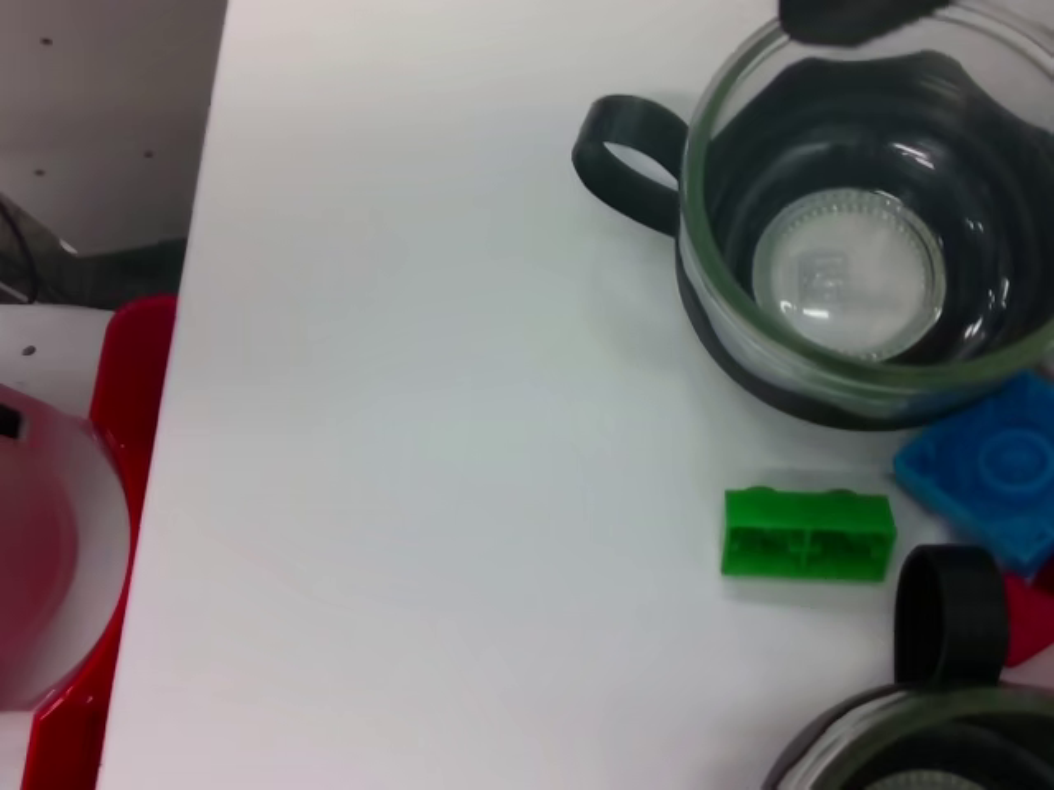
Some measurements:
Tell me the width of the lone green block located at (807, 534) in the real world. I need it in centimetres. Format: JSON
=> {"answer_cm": 2}
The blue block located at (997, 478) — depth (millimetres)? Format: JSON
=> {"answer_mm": 196}
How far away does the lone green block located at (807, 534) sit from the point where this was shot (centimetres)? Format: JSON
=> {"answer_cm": 20}
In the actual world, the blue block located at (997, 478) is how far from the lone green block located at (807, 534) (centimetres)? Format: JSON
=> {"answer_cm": 4}
